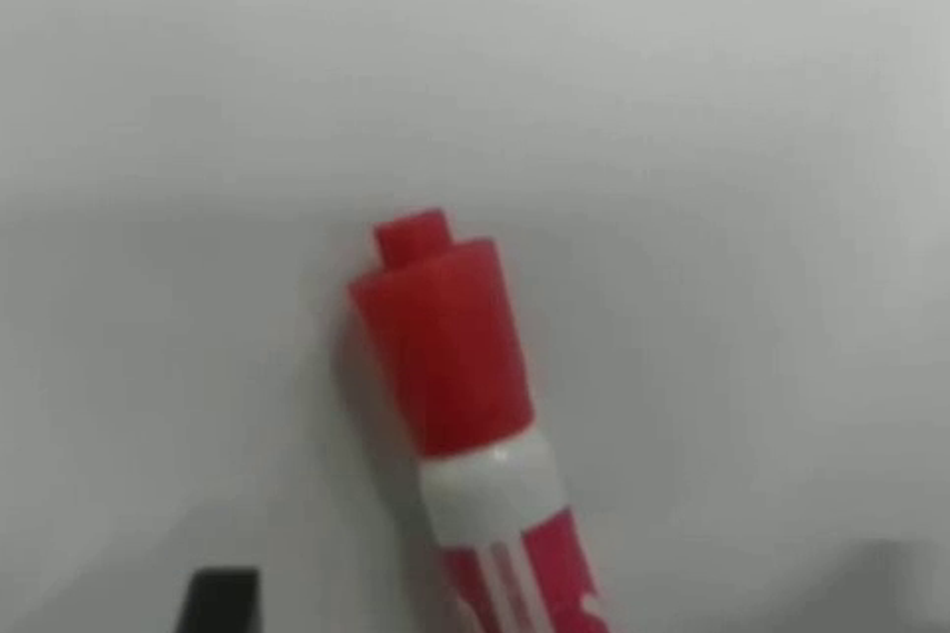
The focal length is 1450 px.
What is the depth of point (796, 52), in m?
0.180
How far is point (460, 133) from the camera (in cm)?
18.2
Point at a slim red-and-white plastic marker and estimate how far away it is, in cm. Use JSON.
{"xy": [436, 307], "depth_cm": 17.3}
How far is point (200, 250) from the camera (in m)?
0.185
